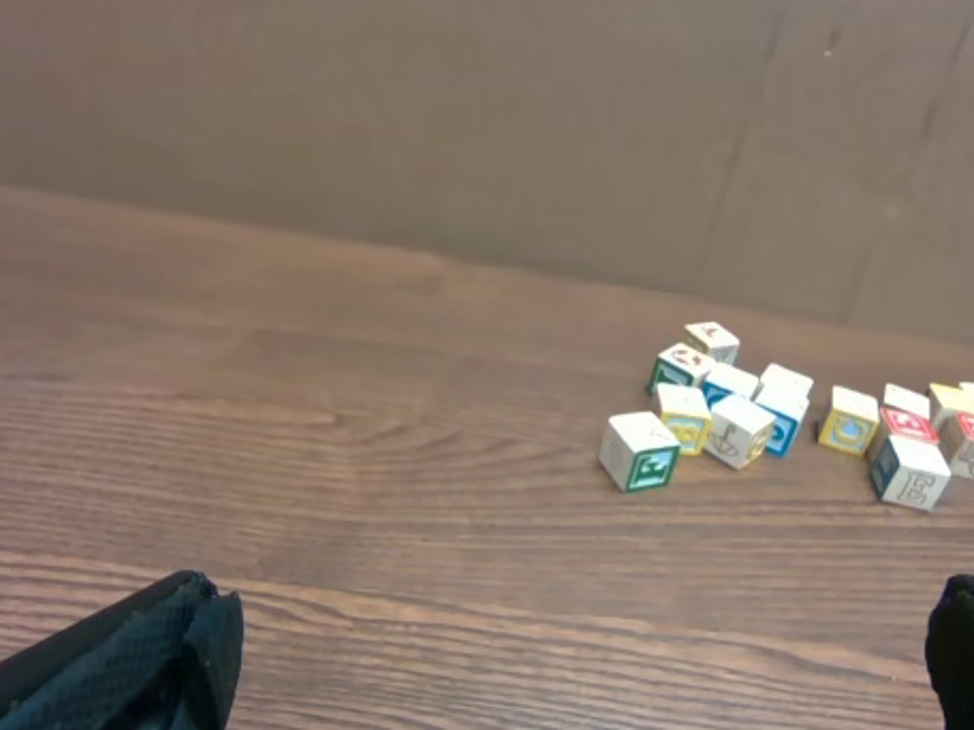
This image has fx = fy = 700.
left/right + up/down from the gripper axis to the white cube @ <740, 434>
10.6 centimeters to the right, 14.1 centimeters down
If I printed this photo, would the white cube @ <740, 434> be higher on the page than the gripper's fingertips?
yes
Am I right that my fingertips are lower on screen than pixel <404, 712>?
no
